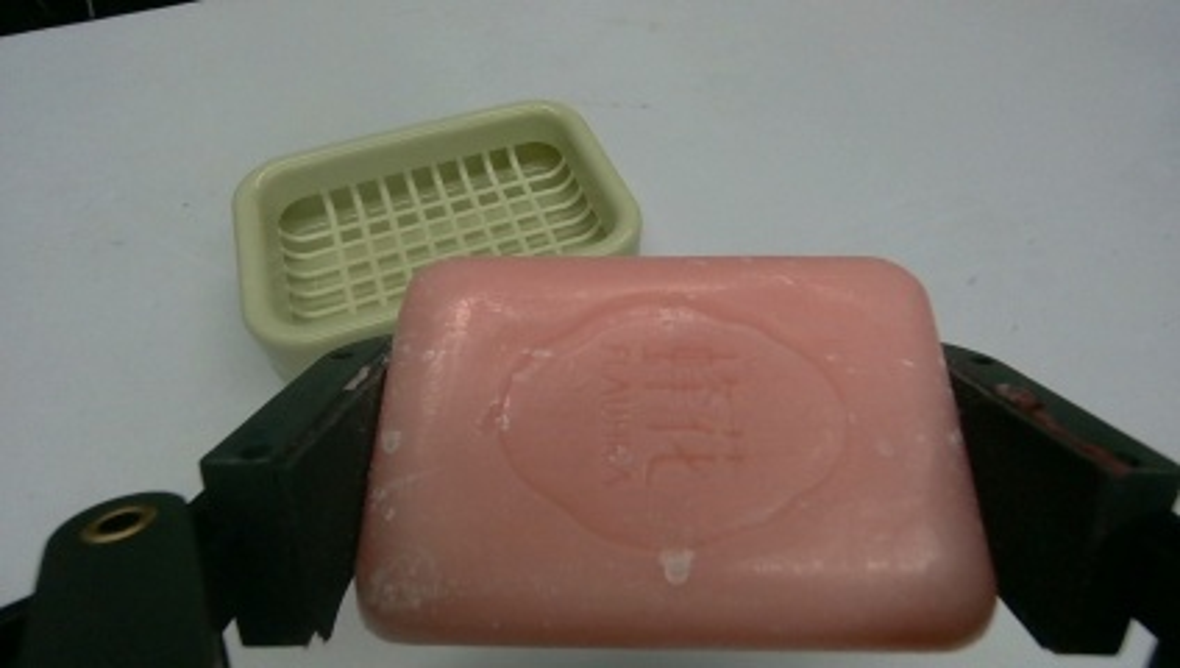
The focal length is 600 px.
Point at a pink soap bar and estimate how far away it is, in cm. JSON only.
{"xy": [669, 474], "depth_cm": 7.2}
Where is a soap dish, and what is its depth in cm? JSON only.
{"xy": [493, 182], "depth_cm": 22.3}
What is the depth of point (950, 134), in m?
0.268
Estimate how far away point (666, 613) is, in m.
0.066
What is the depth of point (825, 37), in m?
0.313
